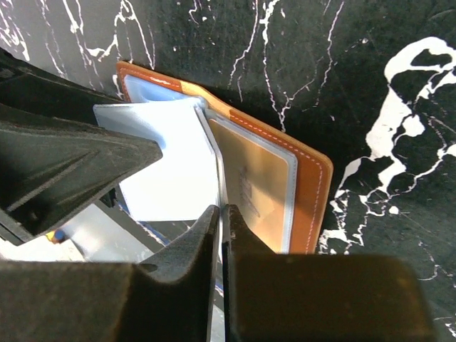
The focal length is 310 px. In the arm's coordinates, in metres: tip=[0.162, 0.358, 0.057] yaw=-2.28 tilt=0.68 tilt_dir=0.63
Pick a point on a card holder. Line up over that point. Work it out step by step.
Card holder: at (148, 87)
Spot straight below the gripper: (261, 172)
Offset right in the image ~ -0.087 m
Offset up in the image ~ 0.024 m
Image right, in the arm's axes = (cos(yaw), sin(yaw)) = (cos(-2.28), sin(-2.28)) = (-0.651, -0.759)
Image up, in the arm's axes = (-sin(yaw), cos(yaw)) = (0.759, -0.651)
Move = offset right * image right + offset up * image up = -0.087 * (-0.651, -0.759) + 0.024 * (0.759, -0.651) = (0.075, 0.050) m
Target = tip + move = (0.162, 0.358) + (0.075, 0.050) = (0.237, 0.408) m
Distance to move = sqrt(0.075**2 + 0.050**2) = 0.090 m
Lined up already (within 0.02 m)? 0.090 >= 0.02, so no
